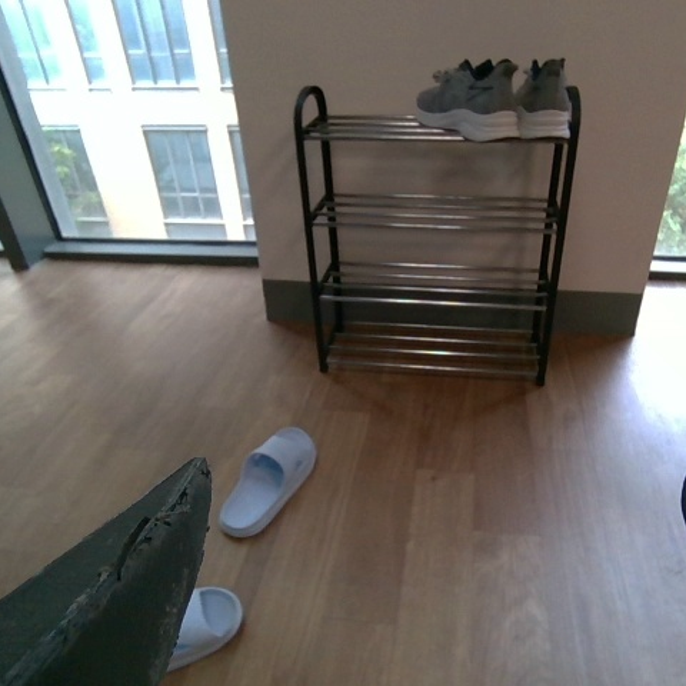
For the slipper located at 275,470, the width is 9.2 cm.
In real life, the slipper located at 275,470 is about 19.5 cm long.
